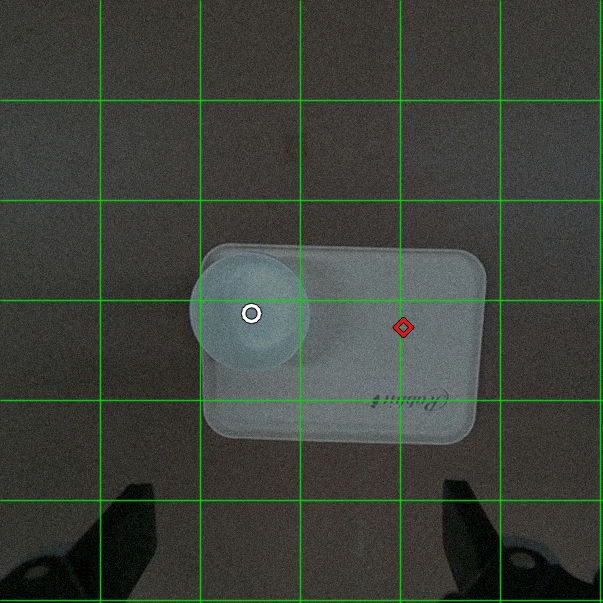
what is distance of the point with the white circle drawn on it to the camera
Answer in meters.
0.523

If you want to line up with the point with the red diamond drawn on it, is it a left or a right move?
right

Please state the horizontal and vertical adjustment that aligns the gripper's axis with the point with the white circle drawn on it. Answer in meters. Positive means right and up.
(-0.076, 0.024)

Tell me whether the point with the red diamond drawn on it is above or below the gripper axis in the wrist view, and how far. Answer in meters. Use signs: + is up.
0.007

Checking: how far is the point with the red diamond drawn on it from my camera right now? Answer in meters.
0.541

